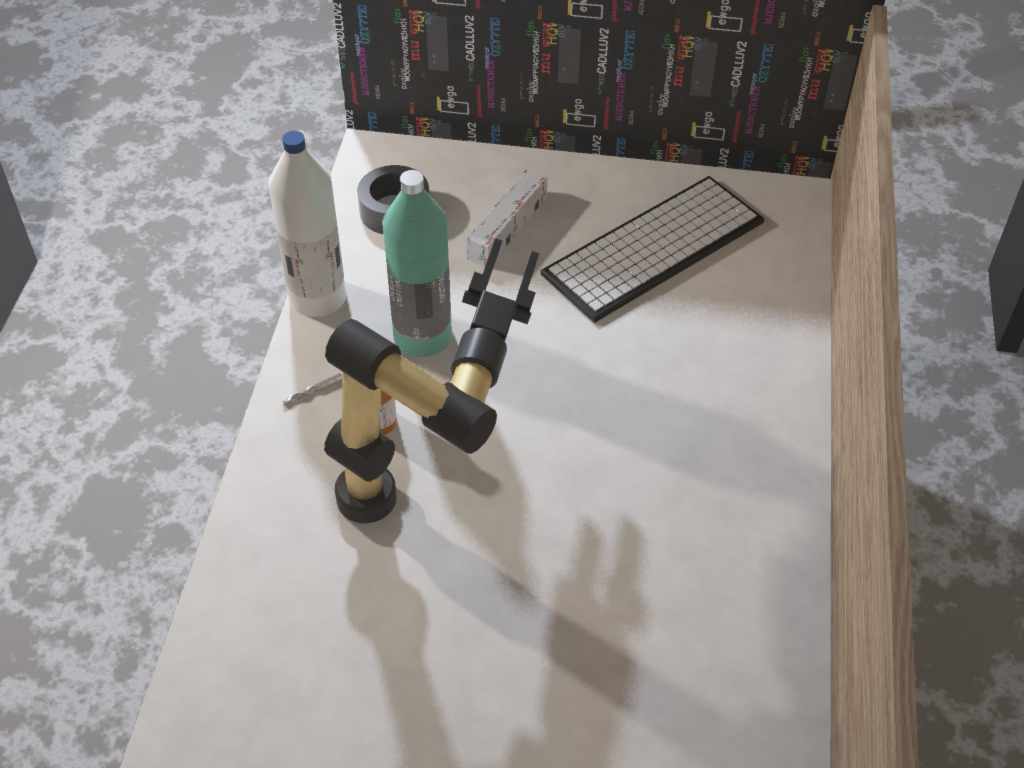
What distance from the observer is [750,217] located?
7.107 feet

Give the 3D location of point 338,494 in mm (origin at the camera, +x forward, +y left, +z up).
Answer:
(1796, 230, -147)

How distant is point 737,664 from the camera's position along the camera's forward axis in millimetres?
1676

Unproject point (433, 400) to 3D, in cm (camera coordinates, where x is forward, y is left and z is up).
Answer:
(160.5, 9.3, -2.0)

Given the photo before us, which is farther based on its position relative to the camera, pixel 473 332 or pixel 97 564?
pixel 97 564

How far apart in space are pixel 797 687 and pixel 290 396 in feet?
2.64

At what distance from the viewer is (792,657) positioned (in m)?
1.68

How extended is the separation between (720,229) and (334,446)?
2.535ft

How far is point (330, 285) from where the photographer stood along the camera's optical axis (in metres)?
2.01

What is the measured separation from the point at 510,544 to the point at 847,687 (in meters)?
0.48

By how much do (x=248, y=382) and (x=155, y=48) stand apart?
1236 mm

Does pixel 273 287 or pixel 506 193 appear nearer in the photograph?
pixel 506 193

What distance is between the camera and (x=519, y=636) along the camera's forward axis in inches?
66.91

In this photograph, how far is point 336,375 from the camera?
1958 mm

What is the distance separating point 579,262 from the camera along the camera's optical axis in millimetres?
2104

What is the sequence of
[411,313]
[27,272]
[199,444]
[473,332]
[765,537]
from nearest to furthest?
1. [473,332]
2. [765,537]
3. [411,313]
4. [199,444]
5. [27,272]

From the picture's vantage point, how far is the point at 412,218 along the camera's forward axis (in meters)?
1.80
